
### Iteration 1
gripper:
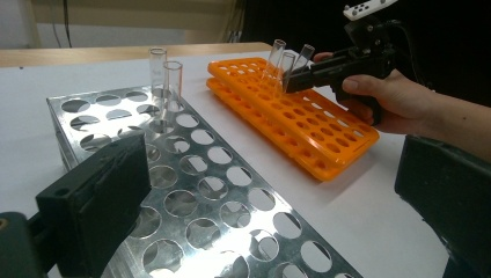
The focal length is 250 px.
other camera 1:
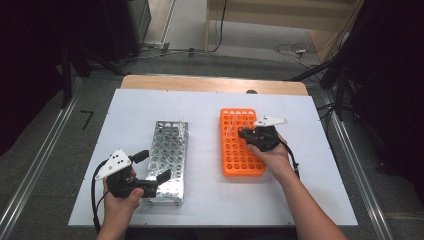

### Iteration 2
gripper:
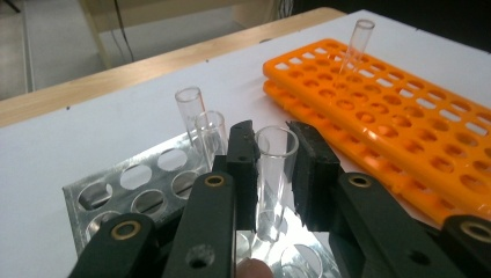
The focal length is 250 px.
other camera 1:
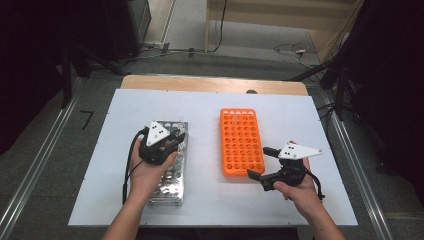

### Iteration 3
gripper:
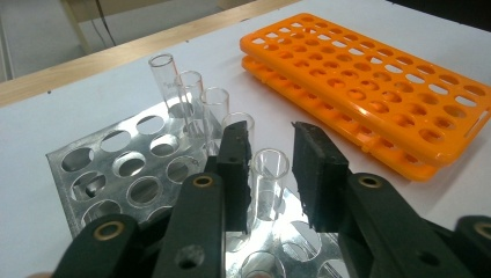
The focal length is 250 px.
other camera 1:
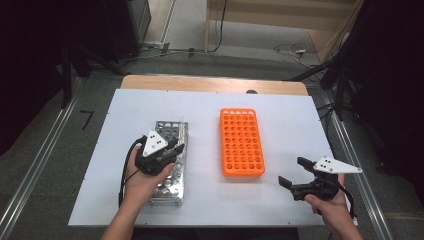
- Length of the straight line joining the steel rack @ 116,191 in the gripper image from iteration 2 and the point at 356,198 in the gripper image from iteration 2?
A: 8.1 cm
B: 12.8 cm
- B
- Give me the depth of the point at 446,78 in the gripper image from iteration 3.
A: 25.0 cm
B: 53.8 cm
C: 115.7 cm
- A
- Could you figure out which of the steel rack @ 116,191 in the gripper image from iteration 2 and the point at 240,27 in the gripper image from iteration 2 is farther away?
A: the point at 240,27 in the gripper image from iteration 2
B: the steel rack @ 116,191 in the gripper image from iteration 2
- A
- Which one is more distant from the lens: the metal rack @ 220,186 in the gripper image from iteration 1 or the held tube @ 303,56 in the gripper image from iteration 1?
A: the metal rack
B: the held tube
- B
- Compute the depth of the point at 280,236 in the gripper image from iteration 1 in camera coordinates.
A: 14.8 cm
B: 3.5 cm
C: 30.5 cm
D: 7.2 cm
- A
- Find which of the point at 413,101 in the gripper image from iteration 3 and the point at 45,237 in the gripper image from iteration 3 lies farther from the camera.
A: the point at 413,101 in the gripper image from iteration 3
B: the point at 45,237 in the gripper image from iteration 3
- A
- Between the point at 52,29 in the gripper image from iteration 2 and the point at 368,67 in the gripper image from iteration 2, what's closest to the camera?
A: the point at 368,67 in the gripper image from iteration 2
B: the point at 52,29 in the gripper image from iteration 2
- A
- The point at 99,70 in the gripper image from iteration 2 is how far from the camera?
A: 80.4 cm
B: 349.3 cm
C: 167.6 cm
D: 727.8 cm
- C
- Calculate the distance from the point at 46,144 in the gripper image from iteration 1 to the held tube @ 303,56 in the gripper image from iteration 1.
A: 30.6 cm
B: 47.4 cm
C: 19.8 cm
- A
